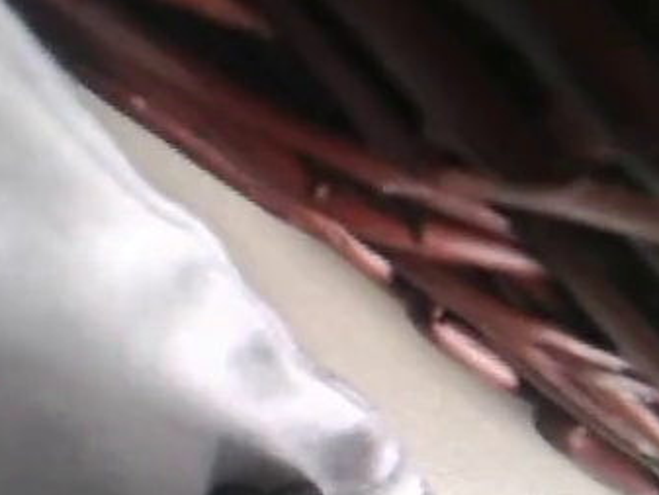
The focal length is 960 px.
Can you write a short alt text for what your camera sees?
A blurry close-up of a reddish-brown woven object beside something white and crumpled, with a pale surface between them.
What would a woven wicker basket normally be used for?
It is normally used for holding or carrying things.
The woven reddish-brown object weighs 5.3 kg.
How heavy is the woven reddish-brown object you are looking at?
The woven reddish-brown object weighs 5.3 kg.
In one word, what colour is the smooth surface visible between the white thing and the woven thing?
Beige
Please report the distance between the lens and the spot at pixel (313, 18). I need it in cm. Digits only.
6.8
